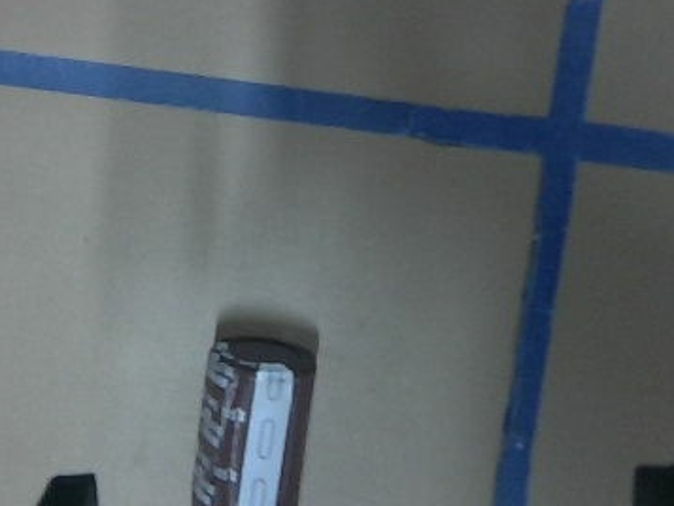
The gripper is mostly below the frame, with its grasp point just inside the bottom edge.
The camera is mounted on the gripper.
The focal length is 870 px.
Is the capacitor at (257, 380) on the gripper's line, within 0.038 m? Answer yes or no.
Yes.
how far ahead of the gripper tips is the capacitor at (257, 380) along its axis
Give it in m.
0.067 m.
